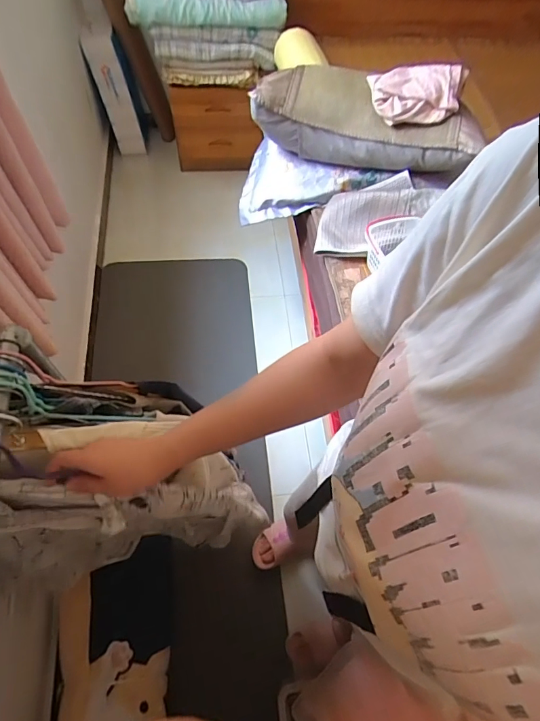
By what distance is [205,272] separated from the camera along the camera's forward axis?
1787 millimetres

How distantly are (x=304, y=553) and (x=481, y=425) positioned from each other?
115.6 cm

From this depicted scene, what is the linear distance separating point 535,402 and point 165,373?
1.71m

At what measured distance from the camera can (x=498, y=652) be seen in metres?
0.23

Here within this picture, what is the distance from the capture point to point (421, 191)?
1.15m

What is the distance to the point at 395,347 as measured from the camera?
32.9 centimetres

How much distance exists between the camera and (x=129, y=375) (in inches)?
70.95

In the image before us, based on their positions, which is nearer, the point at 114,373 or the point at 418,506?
the point at 418,506

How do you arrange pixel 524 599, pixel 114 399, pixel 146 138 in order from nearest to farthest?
pixel 524 599
pixel 114 399
pixel 146 138

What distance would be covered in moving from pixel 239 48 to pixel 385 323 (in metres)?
1.69

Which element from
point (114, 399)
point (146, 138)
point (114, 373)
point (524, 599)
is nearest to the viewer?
point (524, 599)

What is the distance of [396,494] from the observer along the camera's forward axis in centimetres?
29.3

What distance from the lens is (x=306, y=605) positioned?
1.20m

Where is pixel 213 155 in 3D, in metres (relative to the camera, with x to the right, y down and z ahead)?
(-0.258, -0.932, 1.940)

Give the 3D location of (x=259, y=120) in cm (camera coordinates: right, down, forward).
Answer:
(-2.8, -64.6, 114.6)

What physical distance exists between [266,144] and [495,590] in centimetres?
135.8

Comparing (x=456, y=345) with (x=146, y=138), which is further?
(x=146, y=138)

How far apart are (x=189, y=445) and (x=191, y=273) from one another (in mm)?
1399

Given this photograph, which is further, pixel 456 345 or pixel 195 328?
pixel 195 328

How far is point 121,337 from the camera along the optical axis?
1.76 metres

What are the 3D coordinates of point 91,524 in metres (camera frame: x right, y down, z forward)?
(-0.300, 0.275, 0.713)

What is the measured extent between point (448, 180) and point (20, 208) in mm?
1094

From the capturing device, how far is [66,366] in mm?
1430
